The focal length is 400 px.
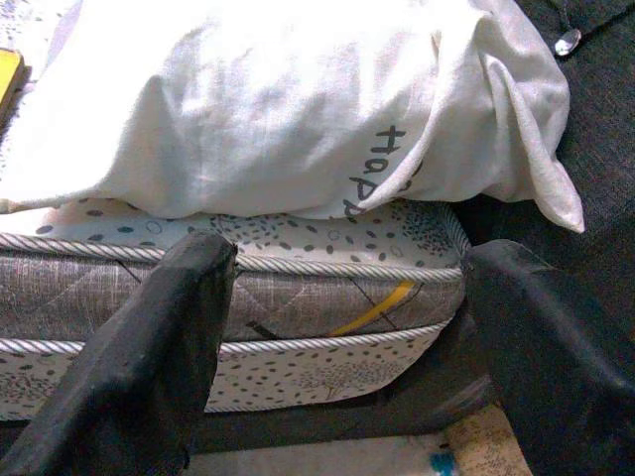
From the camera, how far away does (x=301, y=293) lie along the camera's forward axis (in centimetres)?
28.7

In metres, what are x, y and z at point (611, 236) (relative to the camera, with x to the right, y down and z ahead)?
(0.192, 0.003, 0.266)

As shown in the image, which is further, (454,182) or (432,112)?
(454,182)

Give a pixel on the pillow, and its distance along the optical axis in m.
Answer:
(299, 109), 0.229 m

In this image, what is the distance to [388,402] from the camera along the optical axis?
485mm

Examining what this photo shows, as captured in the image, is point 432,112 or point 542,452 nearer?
point 542,452

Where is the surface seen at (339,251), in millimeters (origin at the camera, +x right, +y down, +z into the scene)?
(14, 14, 304)

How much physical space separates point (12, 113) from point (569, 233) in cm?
40.8

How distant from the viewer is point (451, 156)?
24.9 cm

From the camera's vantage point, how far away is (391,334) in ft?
1.117

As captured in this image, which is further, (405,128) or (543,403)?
(405,128)

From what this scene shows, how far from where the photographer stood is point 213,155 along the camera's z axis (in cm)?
23.3

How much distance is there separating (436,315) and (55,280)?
11.16 inches

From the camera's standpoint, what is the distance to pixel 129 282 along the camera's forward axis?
0.245 meters

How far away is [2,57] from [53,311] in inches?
8.85

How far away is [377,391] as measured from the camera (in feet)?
1.578

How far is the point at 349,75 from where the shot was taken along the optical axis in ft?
0.751

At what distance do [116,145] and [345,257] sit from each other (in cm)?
16.9
